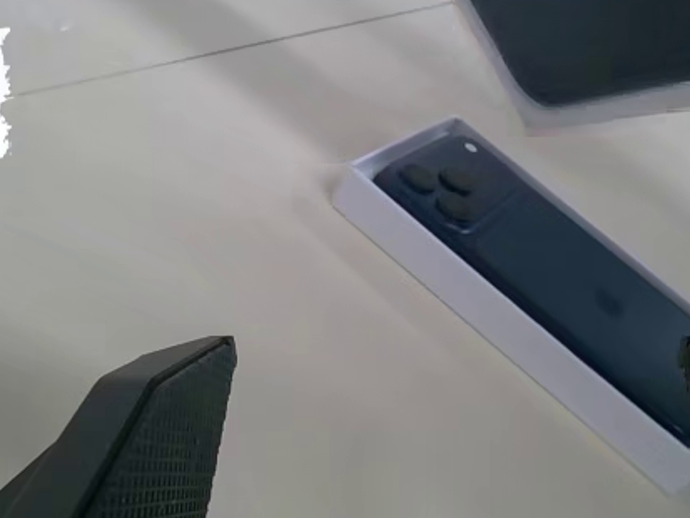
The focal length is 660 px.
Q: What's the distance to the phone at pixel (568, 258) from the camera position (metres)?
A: 0.259 metres
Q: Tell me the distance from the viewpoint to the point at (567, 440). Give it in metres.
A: 0.227 metres
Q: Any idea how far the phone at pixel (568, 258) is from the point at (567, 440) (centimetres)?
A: 7.4 centimetres
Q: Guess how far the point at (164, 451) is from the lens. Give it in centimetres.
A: 7.5 centimetres
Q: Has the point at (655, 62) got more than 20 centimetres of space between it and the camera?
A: no
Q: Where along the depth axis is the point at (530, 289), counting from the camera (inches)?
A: 9.4 inches
